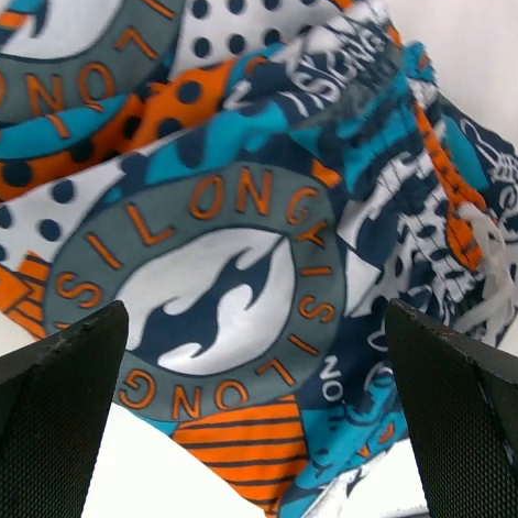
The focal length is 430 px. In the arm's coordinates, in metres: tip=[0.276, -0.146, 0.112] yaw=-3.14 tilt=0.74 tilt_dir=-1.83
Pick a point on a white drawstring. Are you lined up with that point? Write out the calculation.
White drawstring: pixel (494, 309)
Going straight down, the gripper lands at: (225, 274)
Gap right in the image ≈ 0.156 m
Gap up in the image ≈ -0.030 m
Image right, in the arm's axes = (cos(yaw), sin(yaw)) = (cos(-3.14), sin(-3.14)) = (-1.000, -0.002)
Image up, in the arm's axes = (-sin(yaw), cos(yaw)) = (0.002, -1.000)
Move = gap right * image right + gap up * image up = 0.156 * (-1.000, -0.002) + (-0.030) * (0.002, -1.000) = (-0.156, 0.030) m
Goal = tip + move = (0.276, -0.146) + (-0.156, 0.030) = (0.120, -0.116) m
Distance to move = sqrt((-0.156)^2 + 0.030^2) = 0.159 m
Lined up (within 0.02 m)? 0.159 >= 0.02, so no
